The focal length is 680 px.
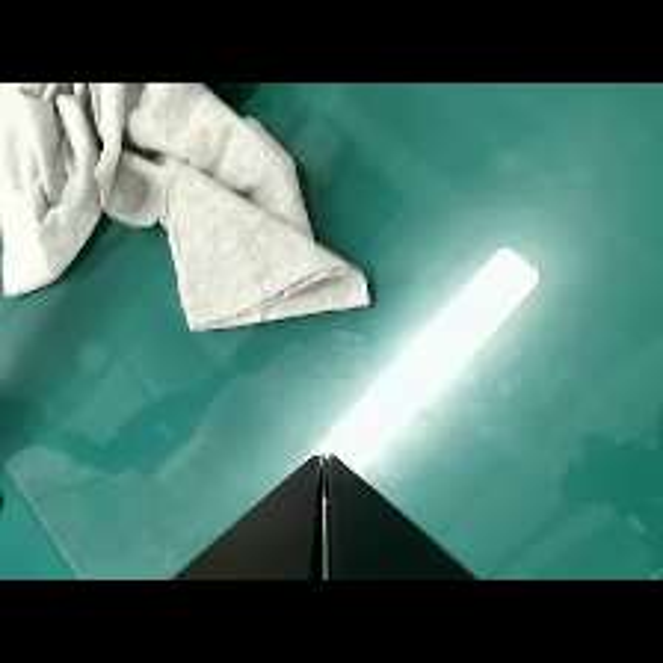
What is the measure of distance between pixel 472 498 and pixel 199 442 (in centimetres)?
20.4

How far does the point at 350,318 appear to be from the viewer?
0.459 m

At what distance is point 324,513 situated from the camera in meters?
0.139

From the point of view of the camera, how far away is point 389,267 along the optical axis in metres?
0.449

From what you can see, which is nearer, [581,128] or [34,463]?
[581,128]

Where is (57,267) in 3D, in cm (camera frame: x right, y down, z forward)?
(-19.6, -8.6, 57.7)

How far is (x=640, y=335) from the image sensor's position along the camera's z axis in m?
0.377

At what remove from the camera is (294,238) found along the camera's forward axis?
17.90 inches

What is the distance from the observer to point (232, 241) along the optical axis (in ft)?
1.575

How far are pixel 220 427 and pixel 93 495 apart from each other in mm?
136

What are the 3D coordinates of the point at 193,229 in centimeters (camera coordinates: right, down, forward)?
(-6.9, -10.2, 49.8)

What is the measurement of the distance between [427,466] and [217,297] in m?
0.191

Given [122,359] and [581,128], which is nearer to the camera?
[581,128]

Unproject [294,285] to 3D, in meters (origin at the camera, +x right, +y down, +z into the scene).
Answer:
(0.004, -0.056, 0.458)

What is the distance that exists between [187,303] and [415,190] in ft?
0.600

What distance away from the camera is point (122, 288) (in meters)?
0.554

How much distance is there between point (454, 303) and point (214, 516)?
230mm

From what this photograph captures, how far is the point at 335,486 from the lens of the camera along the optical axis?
0.143 metres

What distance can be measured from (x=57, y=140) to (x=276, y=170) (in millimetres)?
211

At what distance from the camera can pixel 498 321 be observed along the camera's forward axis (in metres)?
0.413
